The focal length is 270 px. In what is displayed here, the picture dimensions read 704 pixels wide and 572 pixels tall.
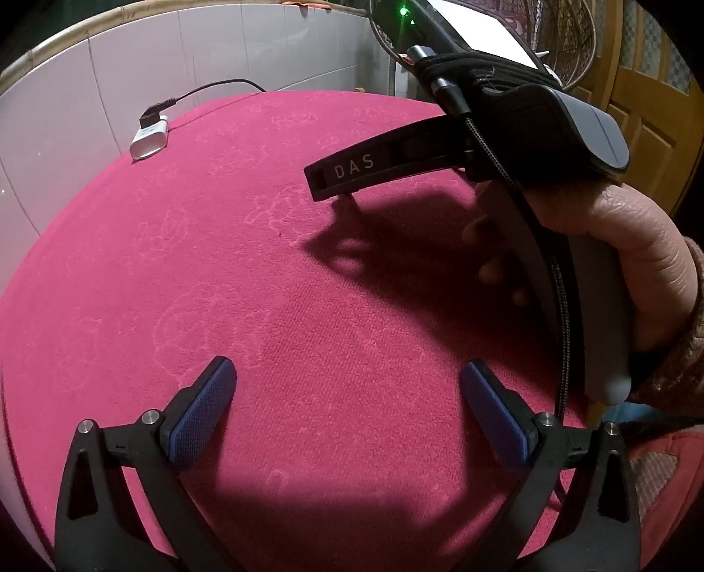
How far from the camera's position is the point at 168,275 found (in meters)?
0.141

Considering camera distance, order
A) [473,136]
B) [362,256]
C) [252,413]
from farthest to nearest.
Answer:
1. [362,256]
2. [252,413]
3. [473,136]

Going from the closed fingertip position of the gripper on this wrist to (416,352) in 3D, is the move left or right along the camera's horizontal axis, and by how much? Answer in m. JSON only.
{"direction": "right", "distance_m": 0.031}

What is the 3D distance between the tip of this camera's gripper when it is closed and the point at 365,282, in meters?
0.039

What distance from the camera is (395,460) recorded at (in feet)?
0.291

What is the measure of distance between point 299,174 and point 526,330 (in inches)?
7.65

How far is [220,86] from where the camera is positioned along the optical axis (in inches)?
16.61

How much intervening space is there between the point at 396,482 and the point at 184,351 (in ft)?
0.368

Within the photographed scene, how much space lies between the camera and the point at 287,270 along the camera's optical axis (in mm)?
143

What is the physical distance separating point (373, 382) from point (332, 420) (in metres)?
0.024

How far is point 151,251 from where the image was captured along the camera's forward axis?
6.04 inches

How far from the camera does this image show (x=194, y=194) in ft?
0.628

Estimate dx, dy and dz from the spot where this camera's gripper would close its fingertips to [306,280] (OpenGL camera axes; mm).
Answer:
(-22, 39, -9)

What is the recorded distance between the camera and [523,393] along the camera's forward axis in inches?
3.95

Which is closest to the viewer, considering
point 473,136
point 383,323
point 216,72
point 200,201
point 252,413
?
point 473,136

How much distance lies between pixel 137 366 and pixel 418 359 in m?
0.142

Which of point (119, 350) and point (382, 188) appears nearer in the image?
point (119, 350)

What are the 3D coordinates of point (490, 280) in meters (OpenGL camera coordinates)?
(0.075, 0.004, -0.128)

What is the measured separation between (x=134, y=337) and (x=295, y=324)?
9.6cm

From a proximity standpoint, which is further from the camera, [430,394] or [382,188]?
[382,188]

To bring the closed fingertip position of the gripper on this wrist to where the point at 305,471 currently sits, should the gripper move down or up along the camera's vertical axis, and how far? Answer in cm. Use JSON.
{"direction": "down", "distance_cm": 3.6}

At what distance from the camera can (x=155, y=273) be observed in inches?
5.59

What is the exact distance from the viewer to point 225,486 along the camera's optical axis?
7.9cm

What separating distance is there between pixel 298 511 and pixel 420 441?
5.6 cm

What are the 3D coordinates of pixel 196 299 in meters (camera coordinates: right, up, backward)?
(-0.083, -0.006, -0.131)

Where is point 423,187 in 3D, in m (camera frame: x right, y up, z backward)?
(0.058, 0.077, -0.192)

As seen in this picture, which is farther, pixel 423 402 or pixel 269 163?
pixel 269 163
